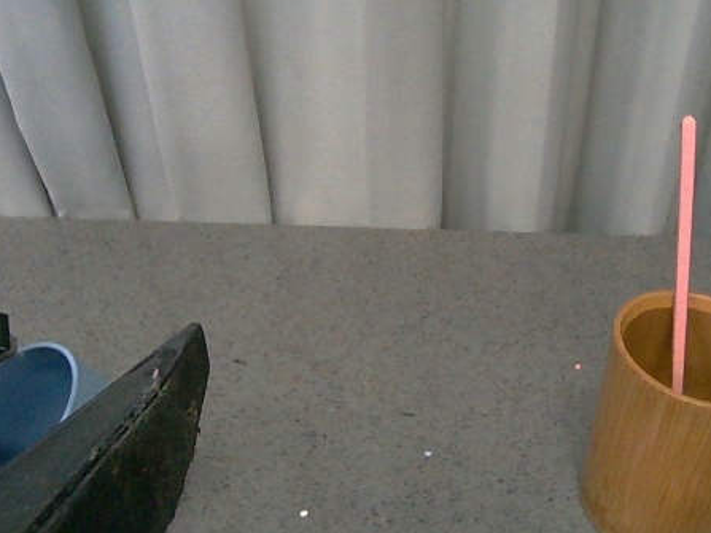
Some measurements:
> How far should the hand move laterally to line up with the cup seen at 667,465?
(A) left by 0.119 metres (B) right by 0.119 metres
B
> Along the approach vector, what's the offset from the TCP to the cup seen at 667,465?
(A) 0.036 metres (B) 0.228 metres (C) 0.123 metres (D) 0.067 metres
C
> Is it an upward or downward move in the gripper's image to point at the cup seen at 667,465?
(A) up (B) down
B
